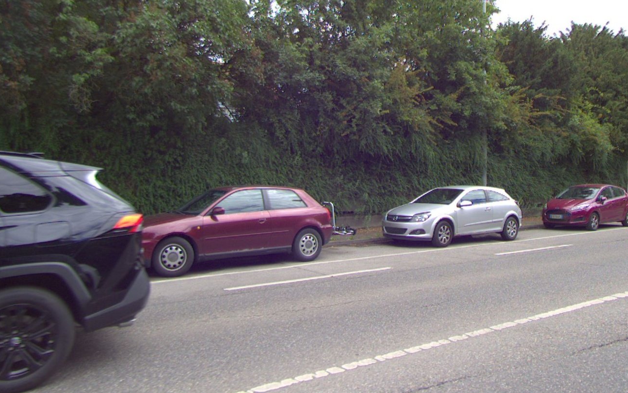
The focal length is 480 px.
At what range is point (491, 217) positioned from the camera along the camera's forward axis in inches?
477

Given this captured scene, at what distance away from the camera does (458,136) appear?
1580 centimetres

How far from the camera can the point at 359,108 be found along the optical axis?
504 inches

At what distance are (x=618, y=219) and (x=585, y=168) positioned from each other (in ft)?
16.0

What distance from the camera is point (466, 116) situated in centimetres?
1638

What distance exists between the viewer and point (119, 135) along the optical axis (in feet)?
35.1

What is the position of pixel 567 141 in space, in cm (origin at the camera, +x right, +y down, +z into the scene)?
(1056, -217, 1907)

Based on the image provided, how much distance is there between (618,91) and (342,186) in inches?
641

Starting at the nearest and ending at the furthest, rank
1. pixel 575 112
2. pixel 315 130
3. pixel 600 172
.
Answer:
pixel 315 130 → pixel 575 112 → pixel 600 172

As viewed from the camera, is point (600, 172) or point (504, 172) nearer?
point (504, 172)

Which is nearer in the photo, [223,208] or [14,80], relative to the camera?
[223,208]

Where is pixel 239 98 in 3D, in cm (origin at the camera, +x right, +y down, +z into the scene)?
(-197, -253, 1285)

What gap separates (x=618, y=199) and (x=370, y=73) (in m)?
9.90

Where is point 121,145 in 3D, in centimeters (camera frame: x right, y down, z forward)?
(-417, -107, 1073)

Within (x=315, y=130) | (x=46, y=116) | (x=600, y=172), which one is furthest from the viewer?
(x=600, y=172)

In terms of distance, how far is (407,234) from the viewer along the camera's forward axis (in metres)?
11.2

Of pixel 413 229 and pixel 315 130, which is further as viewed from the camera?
pixel 315 130

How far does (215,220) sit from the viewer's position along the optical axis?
171 inches

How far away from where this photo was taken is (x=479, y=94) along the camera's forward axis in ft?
48.3

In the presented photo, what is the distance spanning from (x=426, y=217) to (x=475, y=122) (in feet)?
21.4

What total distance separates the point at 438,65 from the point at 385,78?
2903mm

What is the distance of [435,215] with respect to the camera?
11069 millimetres

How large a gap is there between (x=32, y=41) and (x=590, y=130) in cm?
1936
